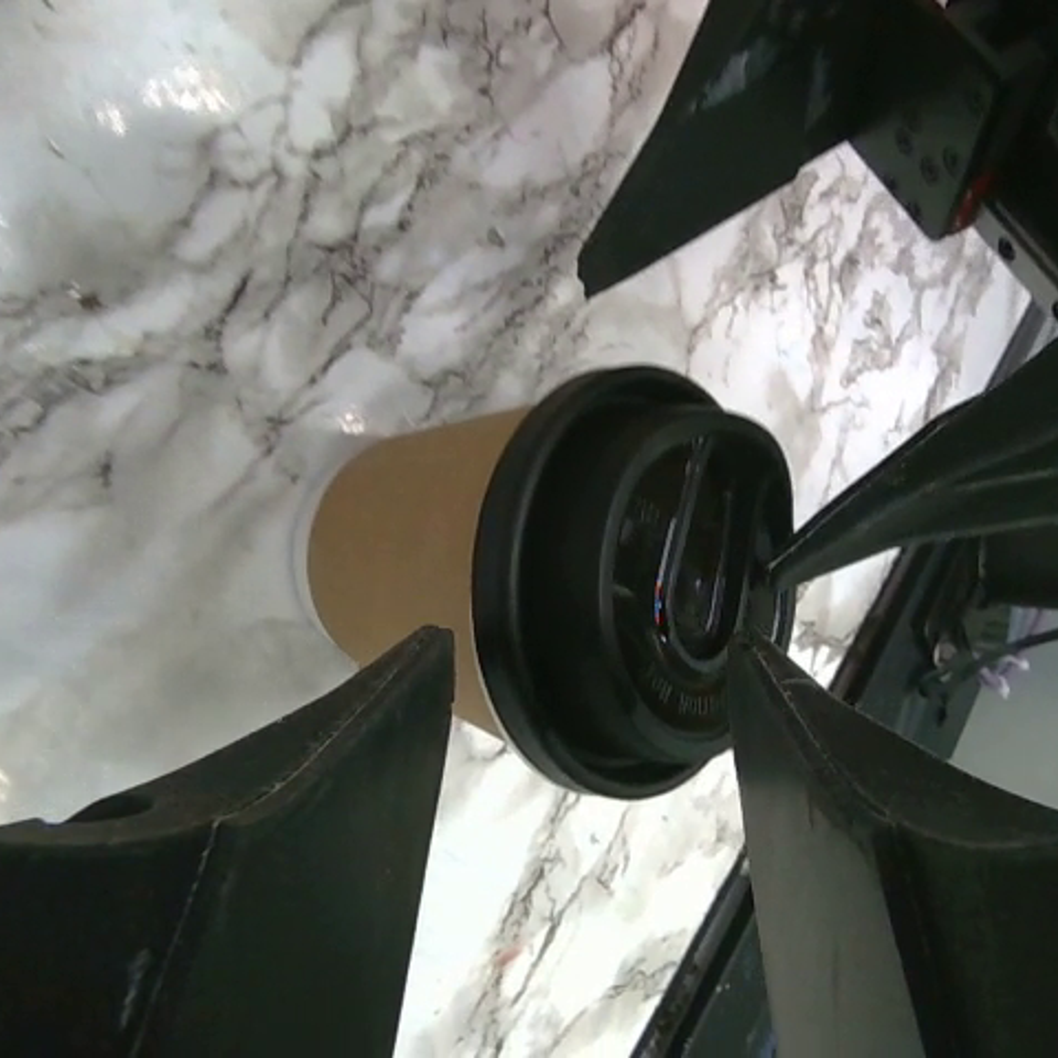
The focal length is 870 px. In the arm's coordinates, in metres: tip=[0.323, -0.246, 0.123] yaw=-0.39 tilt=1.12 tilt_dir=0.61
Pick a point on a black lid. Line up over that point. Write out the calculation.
Black lid: pixel (620, 585)
Going straight down, the gripper lands at: (588, 648)
Gap right in the image ~ 0.005 m
Gap up in the image ~ 0.011 m
Image right, in the arm's axes = (cos(yaw), sin(yaw)) = (cos(-0.39), sin(-0.39)) = (0.925, -0.380)
Image up, in the arm's axes = (-sin(yaw), cos(yaw)) = (0.380, 0.925)
Move = gap right * image right + gap up * image up = 0.005 * (0.925, -0.380) + 0.011 * (0.380, 0.925) = (0.009, 0.008) m
Goal = tip + move = (0.323, -0.246) + (0.009, 0.008) = (0.332, -0.238) m
Length of the move = sqrt(0.009**2 + 0.008**2) = 0.012 m
Lined up already (within 0.02 m)? 0.012 < 0.02, so yes
